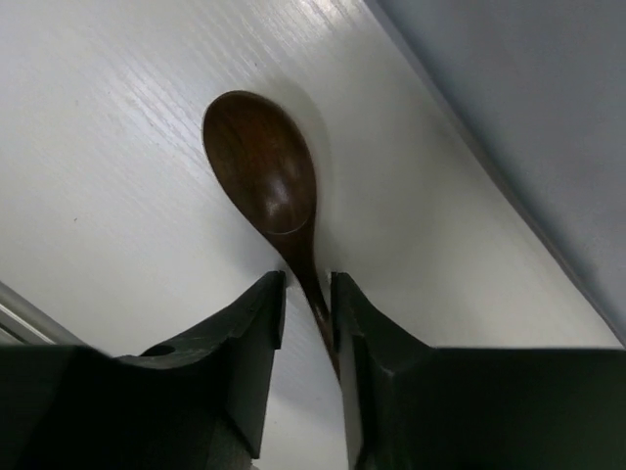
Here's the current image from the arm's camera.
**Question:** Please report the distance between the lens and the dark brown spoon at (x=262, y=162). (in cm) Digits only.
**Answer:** 11.7

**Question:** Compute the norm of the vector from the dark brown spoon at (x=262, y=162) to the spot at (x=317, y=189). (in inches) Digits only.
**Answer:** 1.0

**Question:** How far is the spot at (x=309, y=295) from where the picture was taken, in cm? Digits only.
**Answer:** 14.4

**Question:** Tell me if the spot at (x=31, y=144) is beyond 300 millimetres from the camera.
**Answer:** No

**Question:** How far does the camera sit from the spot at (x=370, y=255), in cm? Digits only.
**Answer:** 14.3

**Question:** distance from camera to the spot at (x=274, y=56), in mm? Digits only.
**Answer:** 117

